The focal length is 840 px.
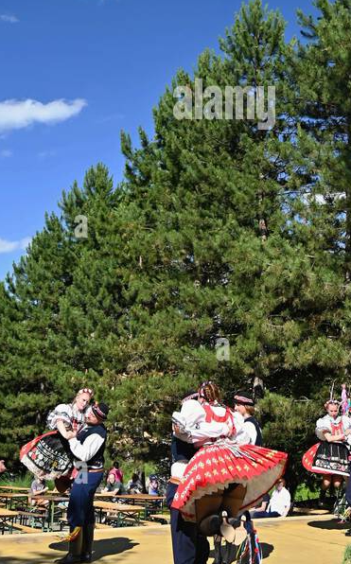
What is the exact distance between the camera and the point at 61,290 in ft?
115

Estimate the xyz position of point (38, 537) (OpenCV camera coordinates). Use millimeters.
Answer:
(-1796, 3329, 11927)

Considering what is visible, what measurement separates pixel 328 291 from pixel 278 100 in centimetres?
615

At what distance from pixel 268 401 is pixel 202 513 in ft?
39.2

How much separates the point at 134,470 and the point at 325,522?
37.1ft

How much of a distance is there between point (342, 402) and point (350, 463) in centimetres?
192

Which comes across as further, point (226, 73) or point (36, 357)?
point (36, 357)

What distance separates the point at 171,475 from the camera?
668cm

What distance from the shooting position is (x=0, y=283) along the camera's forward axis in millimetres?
39368

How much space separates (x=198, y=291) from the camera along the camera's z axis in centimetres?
2075

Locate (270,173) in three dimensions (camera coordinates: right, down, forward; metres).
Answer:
(2.45, -2.80, 21.52)

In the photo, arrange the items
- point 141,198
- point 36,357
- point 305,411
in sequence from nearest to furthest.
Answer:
point 305,411, point 141,198, point 36,357

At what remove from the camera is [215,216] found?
21933 millimetres

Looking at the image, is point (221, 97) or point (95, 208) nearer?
point (221, 97)

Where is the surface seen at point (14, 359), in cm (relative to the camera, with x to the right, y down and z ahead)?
(-622, 289, 3393)

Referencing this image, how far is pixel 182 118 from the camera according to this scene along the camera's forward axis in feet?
82.7

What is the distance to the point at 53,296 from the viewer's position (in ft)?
113

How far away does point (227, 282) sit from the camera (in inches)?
839

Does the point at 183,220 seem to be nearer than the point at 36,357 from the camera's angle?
Yes

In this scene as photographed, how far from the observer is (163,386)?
21.1m

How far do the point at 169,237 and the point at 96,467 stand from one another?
13.2 metres

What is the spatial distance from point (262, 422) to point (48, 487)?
6533 mm

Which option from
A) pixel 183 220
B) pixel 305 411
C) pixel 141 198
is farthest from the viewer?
pixel 141 198
